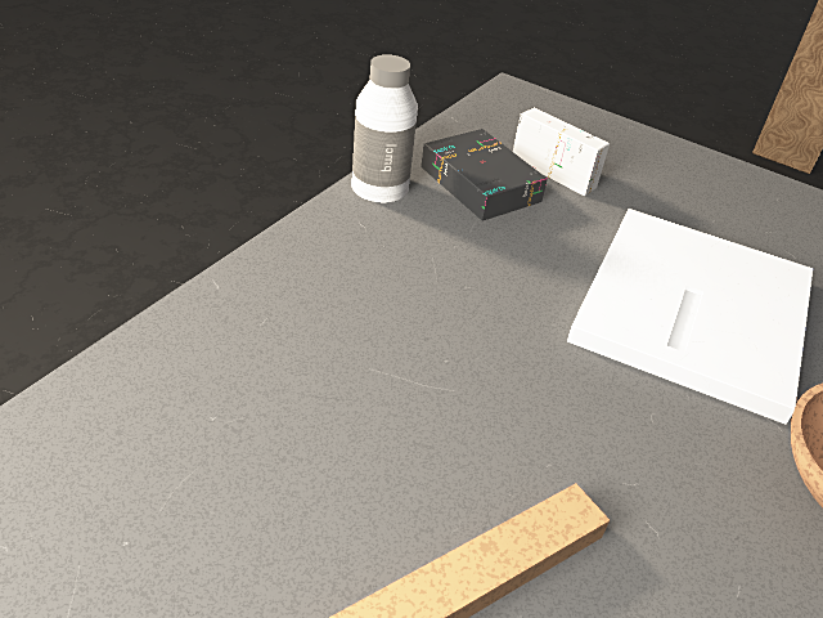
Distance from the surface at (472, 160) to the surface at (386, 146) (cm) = 8.8
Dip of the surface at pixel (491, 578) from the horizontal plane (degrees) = 1
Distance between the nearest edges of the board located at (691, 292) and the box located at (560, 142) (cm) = 4.5
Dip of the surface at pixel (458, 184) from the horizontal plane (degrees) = 90
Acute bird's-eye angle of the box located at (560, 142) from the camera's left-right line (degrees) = 42
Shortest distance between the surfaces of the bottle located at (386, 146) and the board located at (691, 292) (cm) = 17.3
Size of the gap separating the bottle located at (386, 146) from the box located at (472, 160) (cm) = 2.4
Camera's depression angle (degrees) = 41
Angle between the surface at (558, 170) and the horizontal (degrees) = 90
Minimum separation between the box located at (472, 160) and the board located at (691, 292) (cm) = 7.0
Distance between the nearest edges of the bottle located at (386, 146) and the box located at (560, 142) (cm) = 11.0
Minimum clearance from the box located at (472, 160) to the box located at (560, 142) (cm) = 2.1
